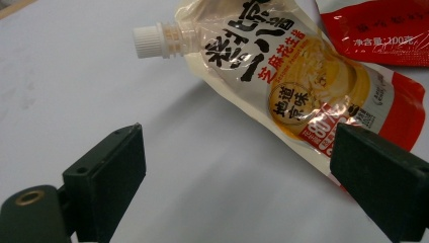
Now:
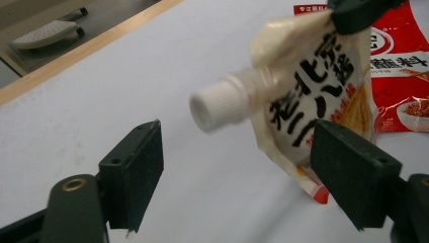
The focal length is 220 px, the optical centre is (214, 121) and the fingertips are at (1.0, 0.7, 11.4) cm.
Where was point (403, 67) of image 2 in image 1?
out of view
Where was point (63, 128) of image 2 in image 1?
[15, 68]
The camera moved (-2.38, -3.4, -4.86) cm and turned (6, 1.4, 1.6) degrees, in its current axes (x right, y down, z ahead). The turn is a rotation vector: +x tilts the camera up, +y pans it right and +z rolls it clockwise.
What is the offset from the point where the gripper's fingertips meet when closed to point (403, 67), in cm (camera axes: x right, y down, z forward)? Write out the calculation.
Same point in image 1: out of view, so can't triangulate
Depth: about 24.7 cm
Right of the camera: about 21.4 cm
Down from the camera: about -6.1 cm
From the fingertips = (right, down, depth) - fingertips = (21.4, -6.1, 24.7) - (1.0, 0.7, 11.4) = (20.4, -6.8, 13.3) cm
Between the fingers? no
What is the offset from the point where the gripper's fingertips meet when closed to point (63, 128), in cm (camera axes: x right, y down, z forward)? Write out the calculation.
Same point in image 1: (15, 68)
Lens distortion: small
Corrected for the turn = (15, 68) rotated by (-6, -1.4, -1.6) degrees = (8, 97)
Shift in x = 8 - 63 = -55 px
Pixels from centre = 8 - 214 = -206 px
Depth = (focal length * move right - pixels from centre * move ahead) / shift = (220 * (-2.38) - (-206) * (-4.86)) / (-55) = (-523.6 - 1001.16) / (-55) = -1524.76 / (-55) = 27.7 cm
Right of the camera: about -19.3 cm
Down from the camera: about 0.8 cm
From the fingertips = (right, down, depth) - fingertips = (-19.3, 0.8, 27.7) - (1.0, 0.7, 11.4) = (-20.3, 0.1, 16.3) cm
Between the fingers? no
